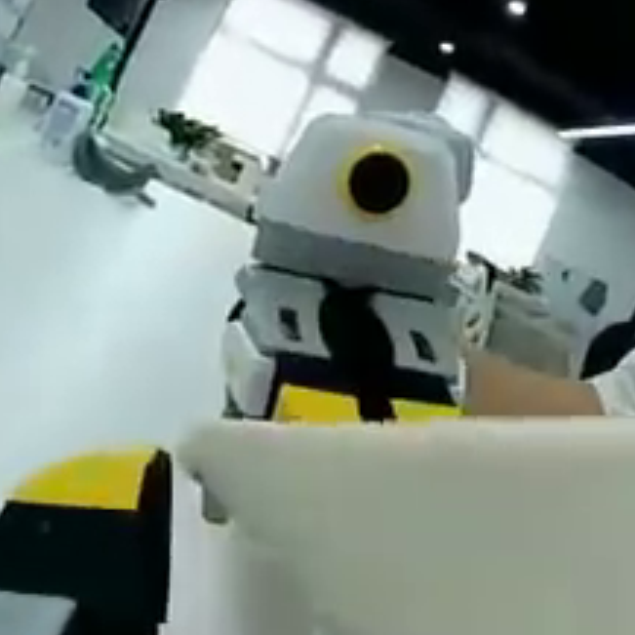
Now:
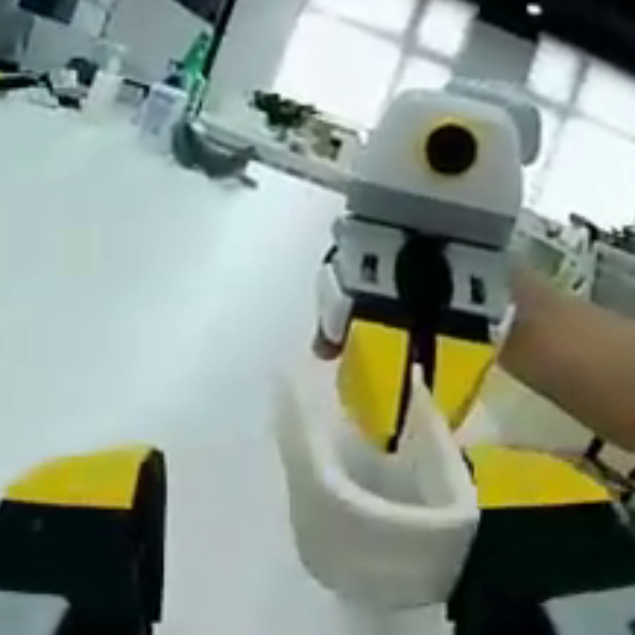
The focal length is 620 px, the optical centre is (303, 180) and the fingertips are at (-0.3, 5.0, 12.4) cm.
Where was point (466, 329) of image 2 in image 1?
[421, 390]
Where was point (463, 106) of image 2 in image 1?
[393, 134]
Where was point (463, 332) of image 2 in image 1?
[418, 393]
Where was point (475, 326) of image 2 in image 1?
[431, 386]
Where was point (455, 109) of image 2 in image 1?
[383, 137]
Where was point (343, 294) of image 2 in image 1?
[262, 355]
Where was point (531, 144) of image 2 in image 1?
[464, 182]
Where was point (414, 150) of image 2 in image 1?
[335, 182]
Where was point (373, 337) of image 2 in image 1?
[309, 404]
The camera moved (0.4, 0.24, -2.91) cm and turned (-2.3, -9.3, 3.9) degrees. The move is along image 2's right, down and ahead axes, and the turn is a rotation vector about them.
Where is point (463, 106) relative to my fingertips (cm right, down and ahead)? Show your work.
In image 1: (393, 134)
Lens distortion: too large to triangulate
Depth by eye ≈ 26.2 cm
Right of the camera ≈ 7.0 cm
Down from the camera ≈ -3.2 cm
From the fingertips = (right, down, depth) − fingertips = (7.0, -3.2, 26.2) − (-0.3, 5.0, 12.4) = (7.3, -8.2, 13.8) cm
Between the fingers? no
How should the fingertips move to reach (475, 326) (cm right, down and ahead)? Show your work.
In image 1: (431, 386)
Lens distortion: too large to triangulate
Depth by eye ≈ 21.6 cm
Right of the camera ≈ 6.3 cm
Down from the camera ≈ 5.3 cm
From the fingertips = (right, down, depth) − fingertips = (6.3, 5.3, 21.6) − (-0.3, 5.0, 12.4) = (6.6, 0.3, 9.2) cm
Between the fingers? no
